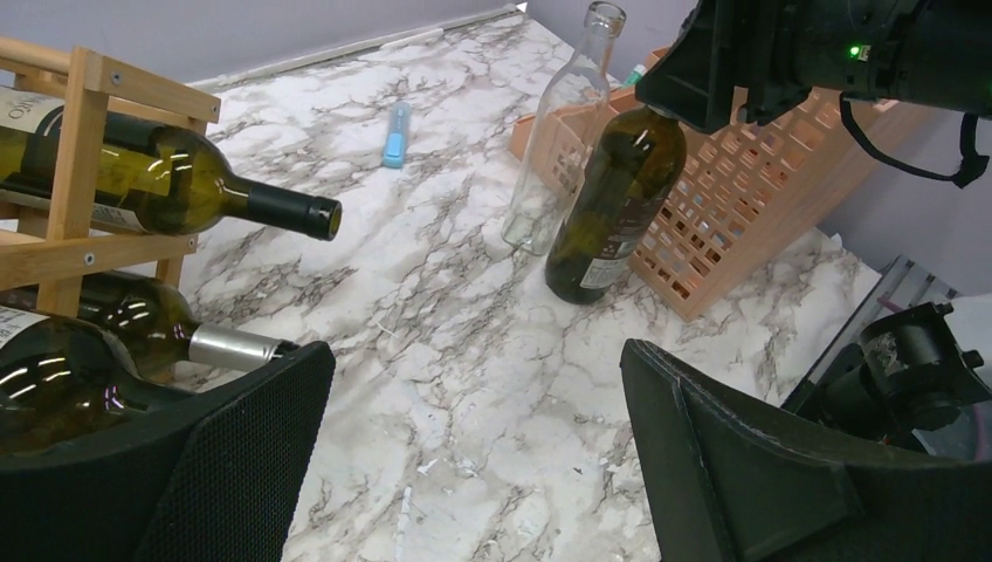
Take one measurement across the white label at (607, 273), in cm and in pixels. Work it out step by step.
Actual size ≈ 3.8 cm
Opposite edges: (585, 274), (622, 273)
Apparent size = √((622 − 585)² + (274 − 273)²) = 37 px
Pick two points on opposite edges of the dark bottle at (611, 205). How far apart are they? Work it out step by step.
Actual size ≈ 6.4 cm
Opposite edges: (581, 190), (648, 224)
Apparent size = √((648 − 581)² + (224 − 190)²) = 75 px
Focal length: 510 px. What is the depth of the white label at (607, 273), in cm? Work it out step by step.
Depth = focal length × actual size / apparent size = 510 × 3.8 / 37 = 52.4 cm
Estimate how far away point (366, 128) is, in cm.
64.0
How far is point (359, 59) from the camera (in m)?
0.724
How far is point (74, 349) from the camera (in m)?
0.246
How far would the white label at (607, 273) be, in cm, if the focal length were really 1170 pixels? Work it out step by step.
Depth = focal length × actual size / apparent size = 1170 × 3.8 / 37 = 120.2 cm
